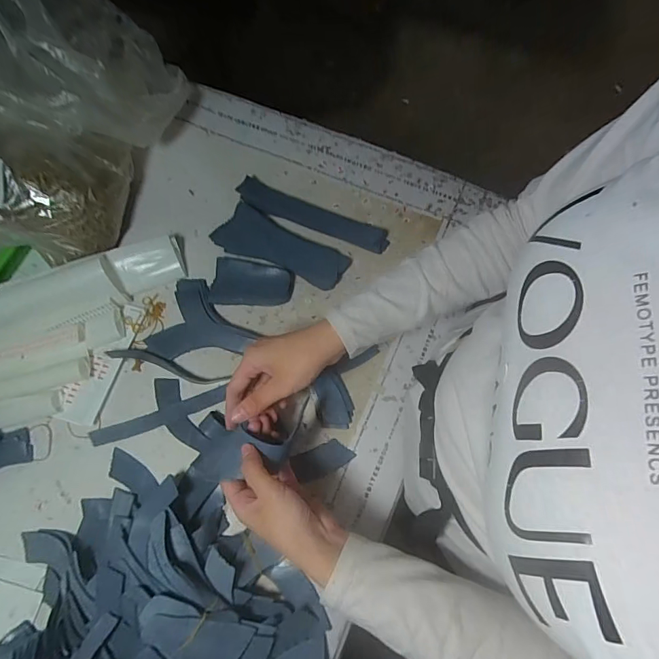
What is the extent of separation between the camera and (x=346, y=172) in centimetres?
55.3

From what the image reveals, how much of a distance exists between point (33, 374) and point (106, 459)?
12.7cm

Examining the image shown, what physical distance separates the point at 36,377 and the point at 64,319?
7.1cm

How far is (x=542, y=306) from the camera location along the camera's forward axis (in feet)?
0.66

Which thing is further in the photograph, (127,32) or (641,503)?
(127,32)

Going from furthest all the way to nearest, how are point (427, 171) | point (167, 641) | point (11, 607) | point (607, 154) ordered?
point (427, 171) > point (11, 607) > point (167, 641) > point (607, 154)

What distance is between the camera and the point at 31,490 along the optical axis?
0.45m

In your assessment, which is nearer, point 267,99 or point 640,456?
point 640,456

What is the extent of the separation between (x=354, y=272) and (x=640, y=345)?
375 mm

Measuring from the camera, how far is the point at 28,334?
467 mm

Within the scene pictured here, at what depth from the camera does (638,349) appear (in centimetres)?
16.0

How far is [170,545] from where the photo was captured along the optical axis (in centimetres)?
37.9

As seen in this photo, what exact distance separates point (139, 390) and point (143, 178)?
0.965 ft

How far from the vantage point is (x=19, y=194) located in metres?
0.43

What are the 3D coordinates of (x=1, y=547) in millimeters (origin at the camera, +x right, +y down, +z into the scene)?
(-348, 231, 433)

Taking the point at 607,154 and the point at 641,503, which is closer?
the point at 641,503

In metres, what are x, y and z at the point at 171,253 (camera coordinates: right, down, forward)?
(-0.196, -0.095, 0.508)

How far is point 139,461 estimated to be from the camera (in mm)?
455

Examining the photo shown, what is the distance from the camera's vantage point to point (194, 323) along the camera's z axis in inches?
19.31

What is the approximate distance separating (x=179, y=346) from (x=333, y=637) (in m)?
0.35

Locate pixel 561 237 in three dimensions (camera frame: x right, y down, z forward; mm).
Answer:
(116, -46, 205)

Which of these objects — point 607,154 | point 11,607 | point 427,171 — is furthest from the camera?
point 427,171

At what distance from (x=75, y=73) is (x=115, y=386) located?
1.089 feet
